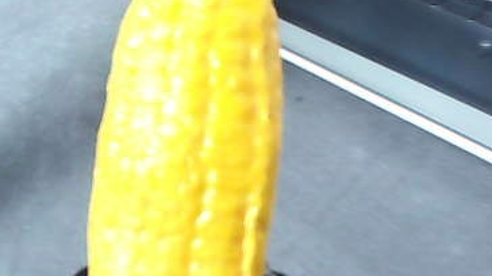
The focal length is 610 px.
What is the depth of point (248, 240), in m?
0.10
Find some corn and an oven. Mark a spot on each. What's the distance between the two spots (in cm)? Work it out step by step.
Corn: pixel (189, 210), depth ~ 10.0 cm
Oven: pixel (487, 18), depth ~ 27.4 cm
Offset in the image plane ~ 15.6 cm
Depth offset = 27.4 - 10.0 = 17.4 cm
Distance = sqrt(offset in the image plane**2 + depth offset**2) = sqrt(15.6**2 + 17.4**2) = 23.4 cm
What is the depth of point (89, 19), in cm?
57.0
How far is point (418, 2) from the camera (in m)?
0.30
